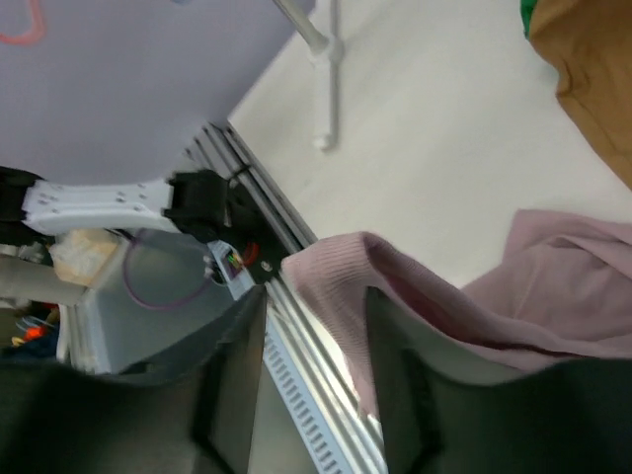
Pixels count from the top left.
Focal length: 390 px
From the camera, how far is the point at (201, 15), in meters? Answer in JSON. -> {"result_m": 0.667}
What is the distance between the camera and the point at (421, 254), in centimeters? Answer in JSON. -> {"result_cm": 44.9}
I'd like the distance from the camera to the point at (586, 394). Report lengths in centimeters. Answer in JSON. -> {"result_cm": 3.3}
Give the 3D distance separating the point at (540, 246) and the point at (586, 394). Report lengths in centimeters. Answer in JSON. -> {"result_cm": 37.3}
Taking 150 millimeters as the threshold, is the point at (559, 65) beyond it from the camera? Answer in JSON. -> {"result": true}
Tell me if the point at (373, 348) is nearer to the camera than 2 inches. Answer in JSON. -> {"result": false}
